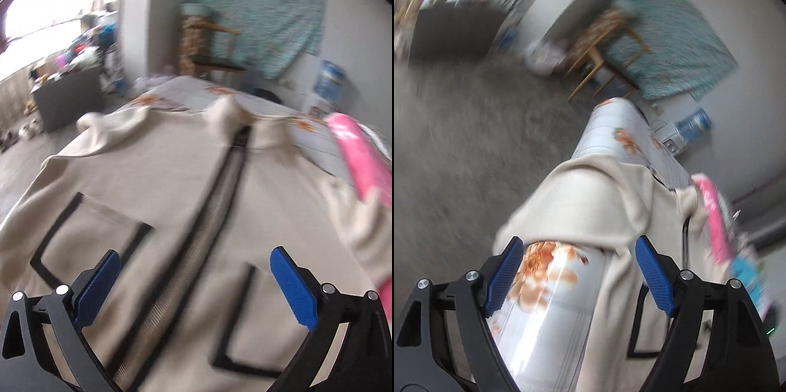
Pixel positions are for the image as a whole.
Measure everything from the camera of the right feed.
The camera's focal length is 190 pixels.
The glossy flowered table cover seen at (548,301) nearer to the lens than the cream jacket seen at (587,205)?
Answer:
yes
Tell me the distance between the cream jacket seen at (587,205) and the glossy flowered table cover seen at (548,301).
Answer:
141mm
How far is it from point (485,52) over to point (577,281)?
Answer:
1372mm
